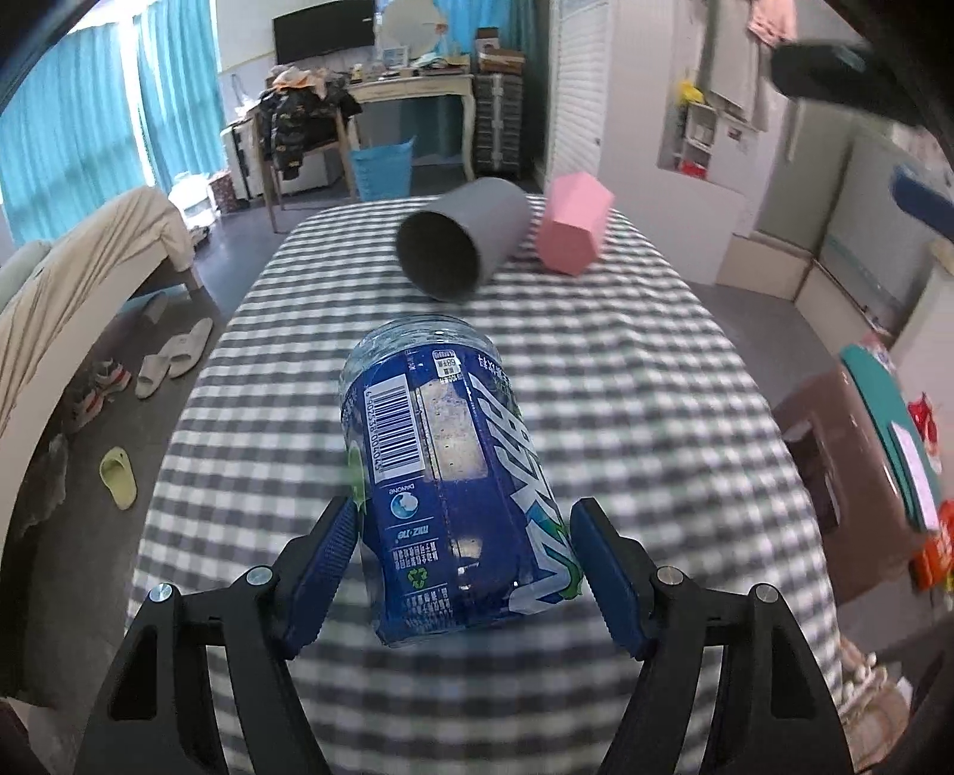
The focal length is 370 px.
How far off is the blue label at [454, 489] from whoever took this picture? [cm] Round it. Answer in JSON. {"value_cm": 9}
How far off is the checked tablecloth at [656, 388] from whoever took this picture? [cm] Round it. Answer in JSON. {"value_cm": 19}
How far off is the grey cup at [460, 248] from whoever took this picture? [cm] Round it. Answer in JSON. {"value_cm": 27}
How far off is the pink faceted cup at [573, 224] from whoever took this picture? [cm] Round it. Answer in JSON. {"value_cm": 24}
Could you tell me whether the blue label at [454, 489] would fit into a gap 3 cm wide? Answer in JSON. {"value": false}
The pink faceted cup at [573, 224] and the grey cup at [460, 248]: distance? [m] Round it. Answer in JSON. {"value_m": 0.09}
